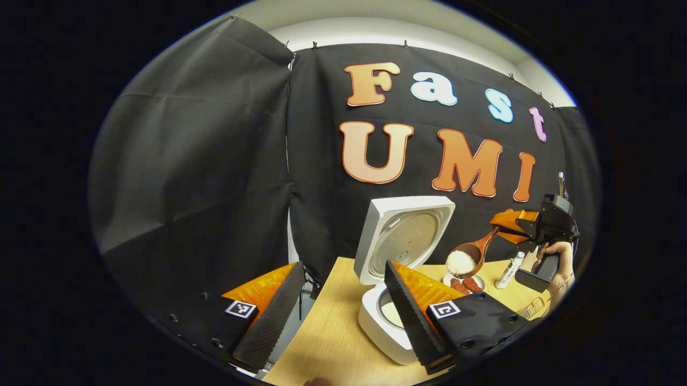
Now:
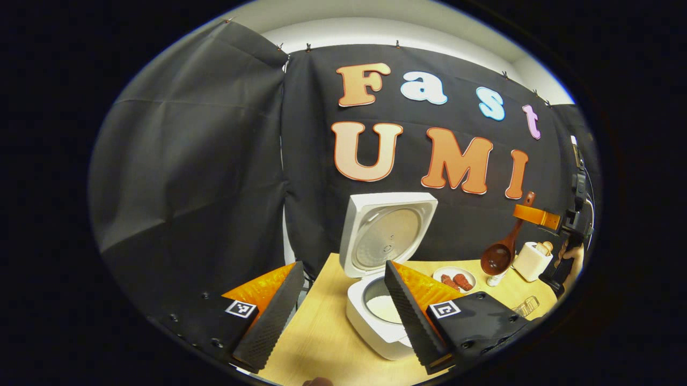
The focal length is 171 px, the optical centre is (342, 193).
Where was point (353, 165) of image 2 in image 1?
[363, 166]
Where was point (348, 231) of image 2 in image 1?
[367, 237]
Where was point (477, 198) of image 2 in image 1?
[486, 201]
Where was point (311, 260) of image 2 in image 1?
[315, 263]
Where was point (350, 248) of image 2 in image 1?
[369, 256]
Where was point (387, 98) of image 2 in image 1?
[397, 98]
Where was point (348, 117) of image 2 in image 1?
[357, 116]
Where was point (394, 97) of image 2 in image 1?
[404, 97]
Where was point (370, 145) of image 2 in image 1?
[380, 146]
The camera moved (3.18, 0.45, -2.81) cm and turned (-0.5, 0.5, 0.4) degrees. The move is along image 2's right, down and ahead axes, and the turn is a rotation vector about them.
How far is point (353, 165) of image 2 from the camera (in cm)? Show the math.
Same point in image 1: (363, 166)
Lens distortion: small
Corrected for the turn = (363, 166) rotated by (0.5, -0.5, -0.4) degrees = (361, 164)
Shift in x = 361 - 353 = 8 px, too small to triangulate
Estimated depth ≈ 79.5 cm
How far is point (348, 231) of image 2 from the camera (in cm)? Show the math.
Same point in image 1: (367, 237)
Lens distortion: too large to triangulate
Estimated depth ≈ 32.6 cm
